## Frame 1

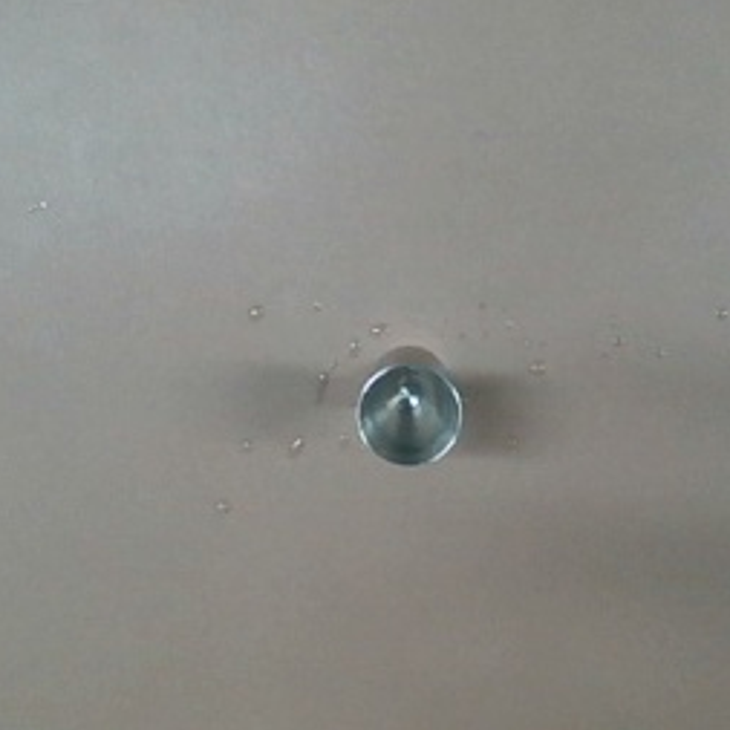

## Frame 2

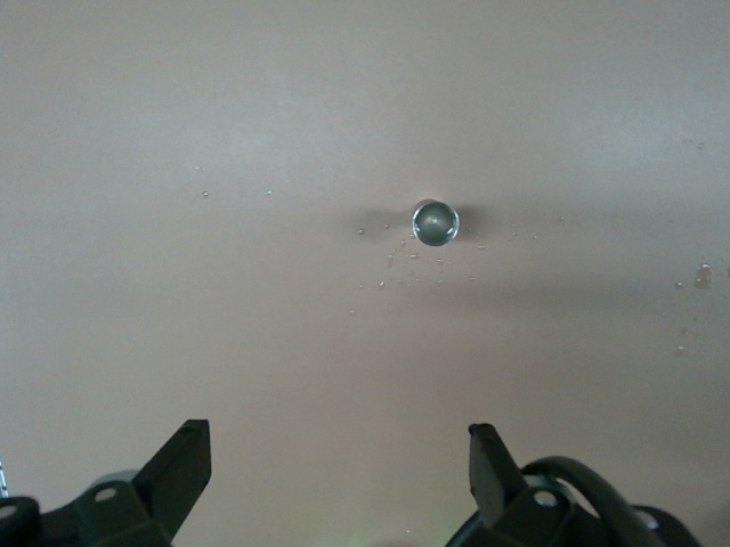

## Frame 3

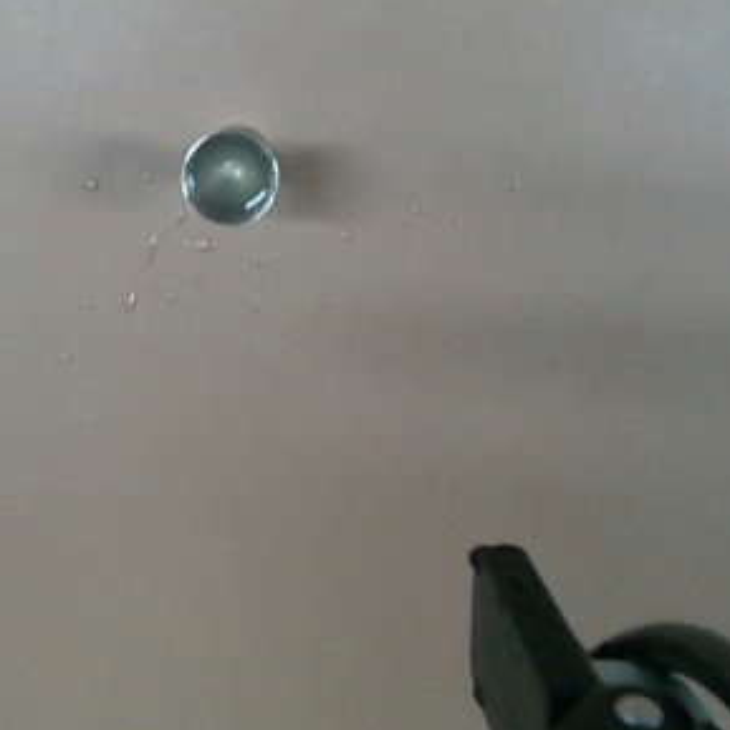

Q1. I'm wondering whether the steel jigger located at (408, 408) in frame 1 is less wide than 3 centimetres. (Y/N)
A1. N.

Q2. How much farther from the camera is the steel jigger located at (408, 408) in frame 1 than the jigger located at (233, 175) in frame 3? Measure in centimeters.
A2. 13.7 centimetres.

